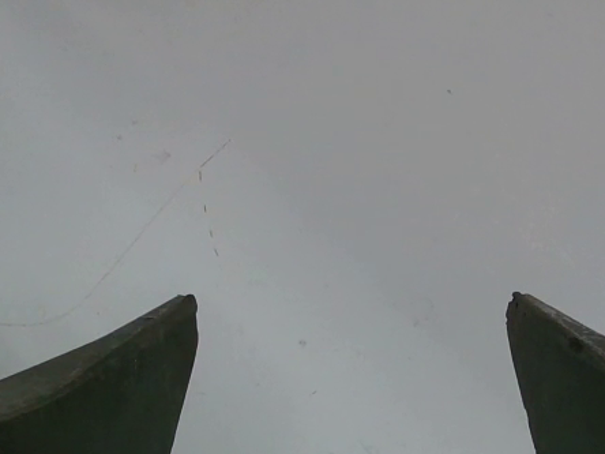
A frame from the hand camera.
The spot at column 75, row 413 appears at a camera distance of 89 millimeters.
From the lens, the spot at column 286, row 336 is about 309 millimeters away.
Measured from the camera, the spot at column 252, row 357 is 307 millimeters away.
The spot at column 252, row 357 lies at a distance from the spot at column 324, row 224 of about 88 millimeters.
